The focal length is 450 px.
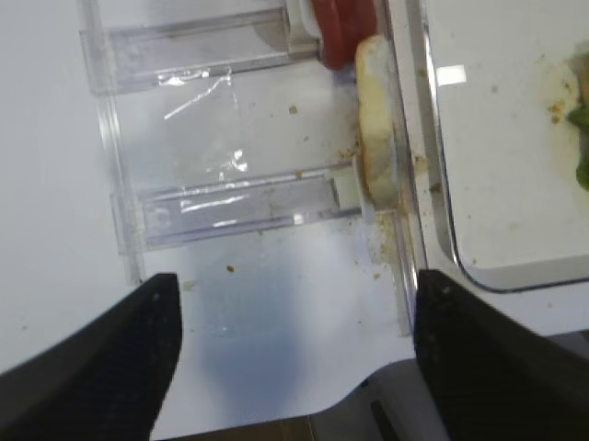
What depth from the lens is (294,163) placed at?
287mm

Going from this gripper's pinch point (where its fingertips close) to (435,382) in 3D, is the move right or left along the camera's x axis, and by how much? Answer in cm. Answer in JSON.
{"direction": "right", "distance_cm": 3.2}

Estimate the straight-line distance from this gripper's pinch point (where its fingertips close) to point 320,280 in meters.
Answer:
0.171

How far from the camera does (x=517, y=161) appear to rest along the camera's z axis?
0.287 meters

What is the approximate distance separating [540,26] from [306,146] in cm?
16.5

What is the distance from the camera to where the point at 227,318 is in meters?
0.289

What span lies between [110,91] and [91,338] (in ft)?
0.766

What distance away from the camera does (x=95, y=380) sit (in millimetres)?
73

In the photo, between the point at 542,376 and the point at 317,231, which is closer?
the point at 542,376

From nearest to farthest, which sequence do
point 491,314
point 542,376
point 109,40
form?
point 542,376 < point 491,314 < point 109,40

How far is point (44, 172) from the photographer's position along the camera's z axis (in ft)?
0.932

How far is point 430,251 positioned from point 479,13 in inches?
6.00

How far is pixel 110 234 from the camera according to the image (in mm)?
286

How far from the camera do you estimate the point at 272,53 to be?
284 mm

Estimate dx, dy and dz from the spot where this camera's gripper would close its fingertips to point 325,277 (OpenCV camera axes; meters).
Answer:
(0.018, 0.022, 0.169)

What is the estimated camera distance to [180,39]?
0.283 metres

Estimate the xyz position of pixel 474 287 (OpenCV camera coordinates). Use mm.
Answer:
(115, 57, 292)

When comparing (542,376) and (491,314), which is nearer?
(542,376)

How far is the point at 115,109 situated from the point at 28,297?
13.0 centimetres

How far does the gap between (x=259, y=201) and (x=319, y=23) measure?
11.2 cm

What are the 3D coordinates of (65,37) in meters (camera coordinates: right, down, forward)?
(-0.142, -0.101, 0.282)

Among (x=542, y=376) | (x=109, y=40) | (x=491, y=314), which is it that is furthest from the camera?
(x=109, y=40)

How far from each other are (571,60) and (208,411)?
31.9 centimetres

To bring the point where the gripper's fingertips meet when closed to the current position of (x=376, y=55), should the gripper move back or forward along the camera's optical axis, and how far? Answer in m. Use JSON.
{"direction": "forward", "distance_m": 0.093}

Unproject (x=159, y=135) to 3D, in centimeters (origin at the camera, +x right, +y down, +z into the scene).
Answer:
(-8.6, -4.0, 28.5)

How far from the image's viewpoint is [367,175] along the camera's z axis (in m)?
0.216

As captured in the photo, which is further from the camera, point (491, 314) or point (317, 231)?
point (317, 231)
